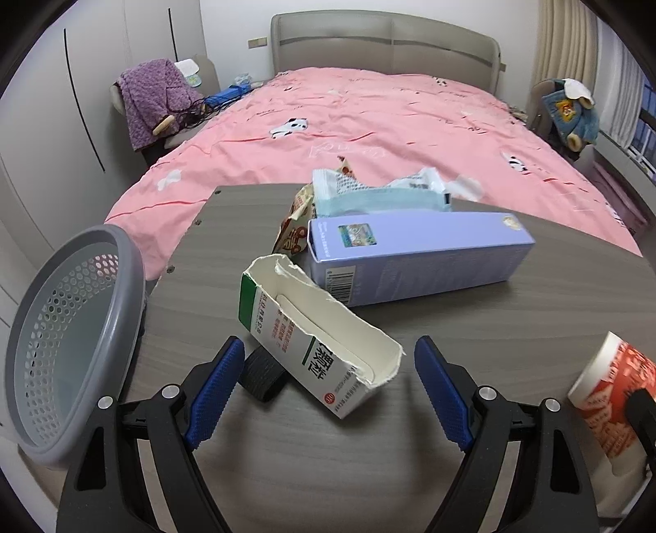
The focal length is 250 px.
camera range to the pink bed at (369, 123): 0.516 metres.
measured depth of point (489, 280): 0.155 metres.
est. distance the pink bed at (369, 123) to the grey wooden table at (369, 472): 0.633 metres.
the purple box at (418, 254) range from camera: 0.118 metres.
